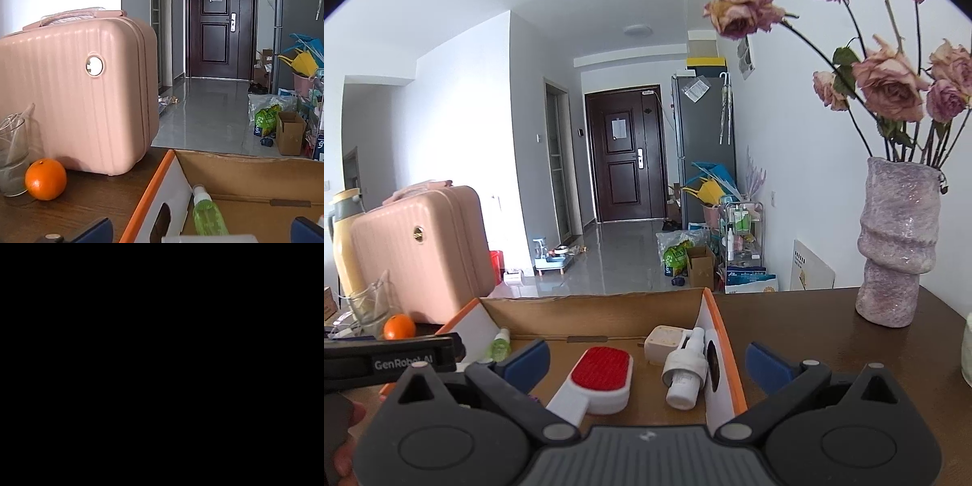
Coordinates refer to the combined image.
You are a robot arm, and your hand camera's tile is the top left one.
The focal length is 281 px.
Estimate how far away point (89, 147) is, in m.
0.389
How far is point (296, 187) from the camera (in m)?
0.354
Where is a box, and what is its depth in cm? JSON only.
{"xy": [144, 201], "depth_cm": 25.5}
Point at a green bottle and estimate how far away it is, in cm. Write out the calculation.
Pixel: (209, 213)
Edge pixels: (193, 217), (218, 207)
Size in the image = √((218 − 193)² + (217 − 207)²) = 27 px
Physical size ≈ 3.0 cm
Distance = focal length × physical size ÷ size in the image = 281 × 3.0 ÷ 27 = 31.2 cm
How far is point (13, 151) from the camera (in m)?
0.362
